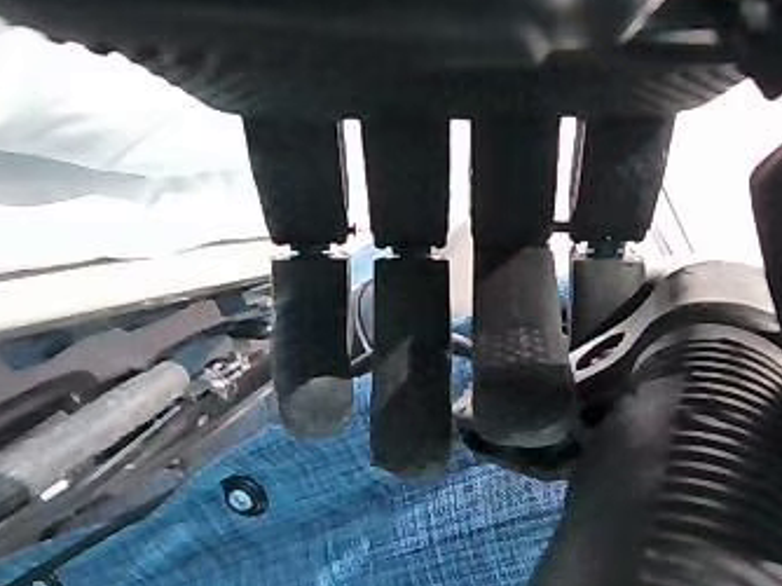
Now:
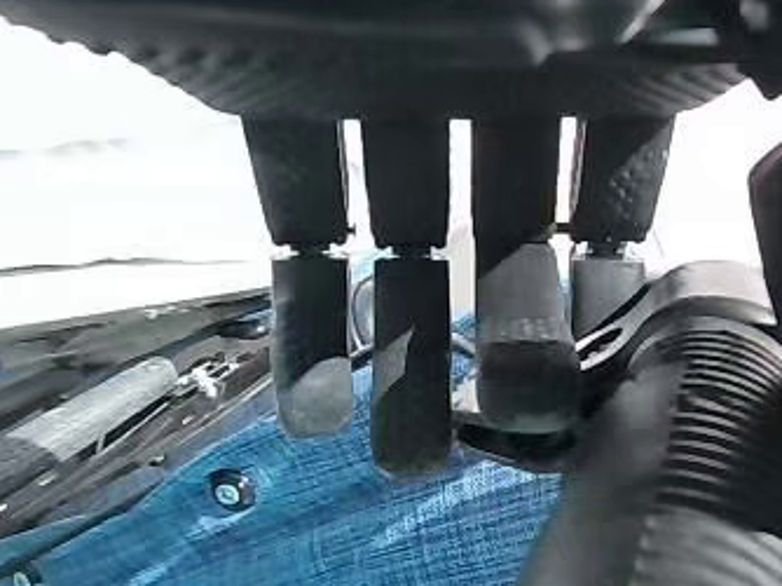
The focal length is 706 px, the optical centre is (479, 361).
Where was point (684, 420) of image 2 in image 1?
on the gripper
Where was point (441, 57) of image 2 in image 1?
on the gripper
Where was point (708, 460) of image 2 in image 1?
on the gripper
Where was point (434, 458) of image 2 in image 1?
on the gripper
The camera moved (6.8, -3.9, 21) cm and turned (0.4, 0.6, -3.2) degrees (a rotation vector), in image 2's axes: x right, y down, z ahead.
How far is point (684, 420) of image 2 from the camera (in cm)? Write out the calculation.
Same point in image 1: it moves with the camera, so can't triangulate
Estimated depth ≈ 8.8 cm
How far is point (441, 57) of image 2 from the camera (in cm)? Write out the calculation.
Same point in image 1: it moves with the camera, so can't triangulate
Estimated depth ≈ 7.9 cm
